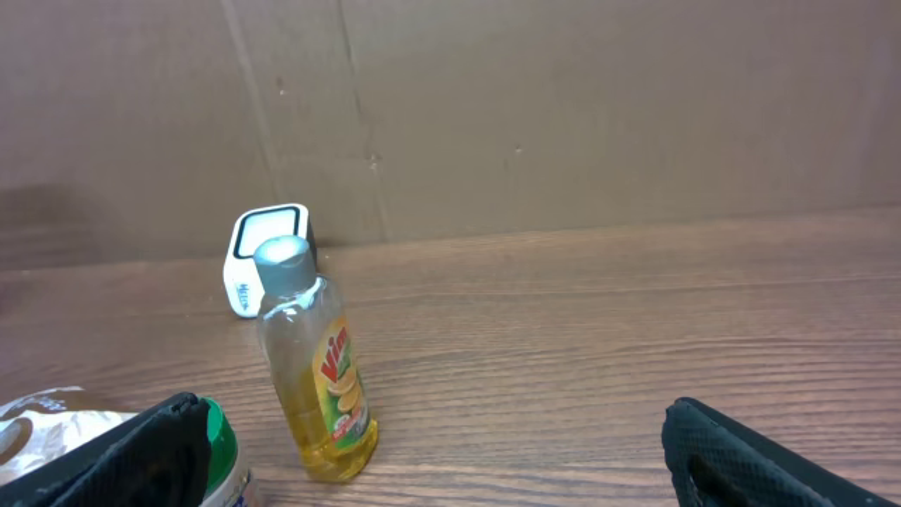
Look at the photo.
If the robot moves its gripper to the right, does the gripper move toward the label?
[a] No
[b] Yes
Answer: a
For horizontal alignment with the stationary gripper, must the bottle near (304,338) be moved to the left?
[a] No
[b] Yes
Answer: a
